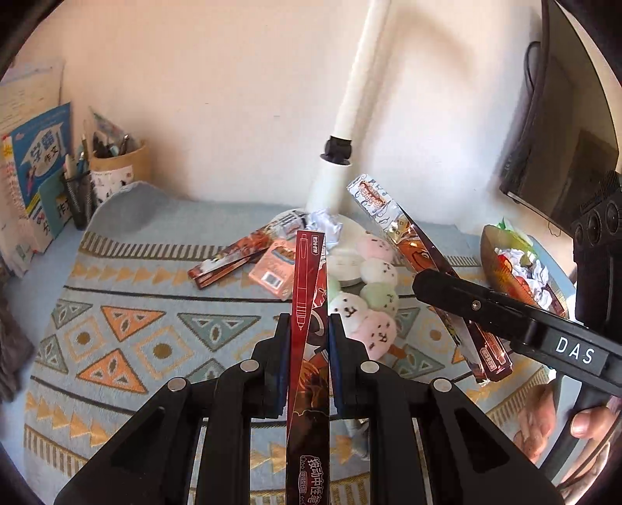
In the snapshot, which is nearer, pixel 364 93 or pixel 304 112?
pixel 364 93

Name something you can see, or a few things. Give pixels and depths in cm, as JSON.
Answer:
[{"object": "small pink carton", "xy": [274, 268], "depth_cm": 24.4}]

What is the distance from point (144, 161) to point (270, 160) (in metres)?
0.185

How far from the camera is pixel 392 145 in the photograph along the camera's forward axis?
340mm

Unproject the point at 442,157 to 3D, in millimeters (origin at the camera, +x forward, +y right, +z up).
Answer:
(358, 245, 185)

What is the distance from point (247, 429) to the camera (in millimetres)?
53

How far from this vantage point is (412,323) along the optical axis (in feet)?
0.845

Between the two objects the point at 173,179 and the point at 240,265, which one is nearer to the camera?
the point at 240,265

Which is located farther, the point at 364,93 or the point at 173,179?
the point at 173,179

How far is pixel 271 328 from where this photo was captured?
220 millimetres

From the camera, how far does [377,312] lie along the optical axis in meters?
0.221

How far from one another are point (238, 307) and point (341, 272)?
12.3cm

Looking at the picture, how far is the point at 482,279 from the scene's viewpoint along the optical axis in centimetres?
36.0

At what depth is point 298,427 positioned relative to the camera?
0.241 ft

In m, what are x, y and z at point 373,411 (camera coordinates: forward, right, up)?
(0.060, 0.020, -0.047)

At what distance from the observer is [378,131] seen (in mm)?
322

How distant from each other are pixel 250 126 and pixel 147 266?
231 mm
